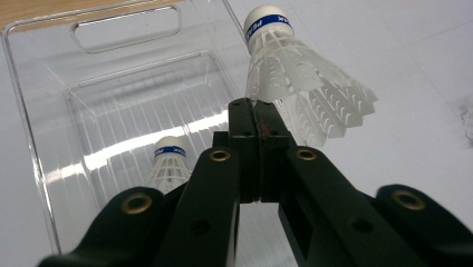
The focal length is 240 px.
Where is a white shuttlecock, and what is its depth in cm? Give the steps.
Position in the image: (170, 175)
Endpoints: (154, 161), (187, 169)
Apparent span = √((187 - 154)² + (169 - 161)²) = 34 px
Physical span ≈ 2.6 cm
Distance = focal length × physical span / apparent span = 240 × 2.6 / 34 = 18.4 cm
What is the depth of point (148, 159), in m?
0.214
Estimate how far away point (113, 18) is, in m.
0.260
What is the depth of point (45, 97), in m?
0.218
